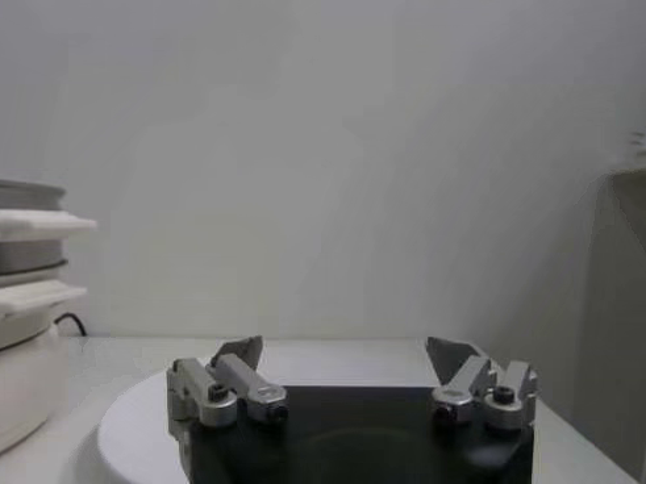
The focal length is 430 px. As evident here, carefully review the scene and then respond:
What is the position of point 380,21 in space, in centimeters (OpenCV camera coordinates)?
(9.0, -34.1, 66.6)

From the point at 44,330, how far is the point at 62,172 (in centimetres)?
38.0

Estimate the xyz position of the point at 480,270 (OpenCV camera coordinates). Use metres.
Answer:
(0.257, 0.046, 0.699)

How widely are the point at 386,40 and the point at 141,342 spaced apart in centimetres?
60.4

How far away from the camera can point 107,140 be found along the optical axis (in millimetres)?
685

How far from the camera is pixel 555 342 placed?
71.0cm

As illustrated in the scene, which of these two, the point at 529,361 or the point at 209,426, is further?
the point at 529,361

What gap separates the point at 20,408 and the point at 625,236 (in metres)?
0.838

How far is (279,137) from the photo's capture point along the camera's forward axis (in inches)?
26.84

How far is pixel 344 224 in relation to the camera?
0.692 metres

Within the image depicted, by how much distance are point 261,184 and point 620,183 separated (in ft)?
1.916

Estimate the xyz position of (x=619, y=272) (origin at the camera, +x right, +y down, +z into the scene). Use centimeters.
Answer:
(49.0, 5.1, 70.3)

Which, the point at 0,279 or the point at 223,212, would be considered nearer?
the point at 0,279

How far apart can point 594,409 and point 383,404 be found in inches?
29.37

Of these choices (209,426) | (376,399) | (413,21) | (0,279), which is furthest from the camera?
(413,21)

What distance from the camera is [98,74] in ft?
2.215

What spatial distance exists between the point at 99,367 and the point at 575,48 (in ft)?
2.759

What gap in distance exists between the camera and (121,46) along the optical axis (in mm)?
670

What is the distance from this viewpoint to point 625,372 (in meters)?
0.714

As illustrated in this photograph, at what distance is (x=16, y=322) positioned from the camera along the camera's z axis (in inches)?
14.08

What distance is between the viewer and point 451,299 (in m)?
0.701

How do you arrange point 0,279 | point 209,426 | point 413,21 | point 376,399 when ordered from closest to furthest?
1. point 209,426
2. point 376,399
3. point 0,279
4. point 413,21

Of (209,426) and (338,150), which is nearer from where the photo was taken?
(209,426)
